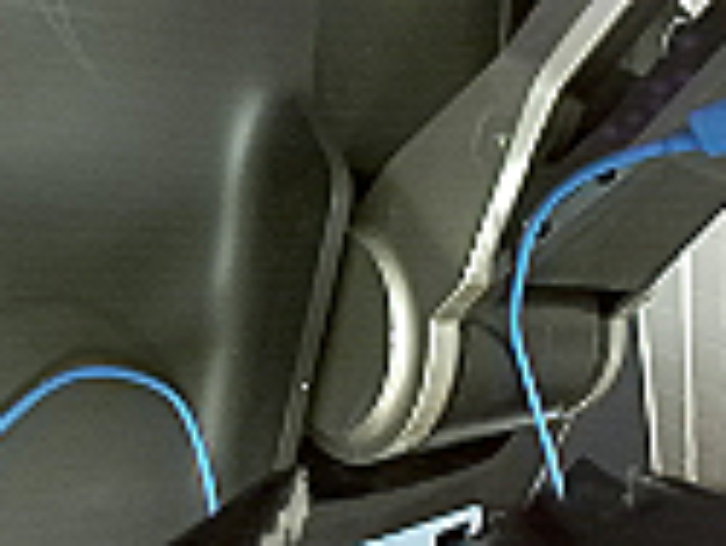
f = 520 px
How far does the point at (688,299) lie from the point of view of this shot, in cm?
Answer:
It's roughly 114.8cm from the lens.
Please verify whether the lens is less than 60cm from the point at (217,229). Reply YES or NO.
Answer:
YES
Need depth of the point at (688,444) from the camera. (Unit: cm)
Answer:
Depth: 144.8cm.
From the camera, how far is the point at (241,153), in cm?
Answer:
I'd say 24.8cm.
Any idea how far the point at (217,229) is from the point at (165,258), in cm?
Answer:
Straight line: 2.7cm.
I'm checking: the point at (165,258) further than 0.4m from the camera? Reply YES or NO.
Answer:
NO
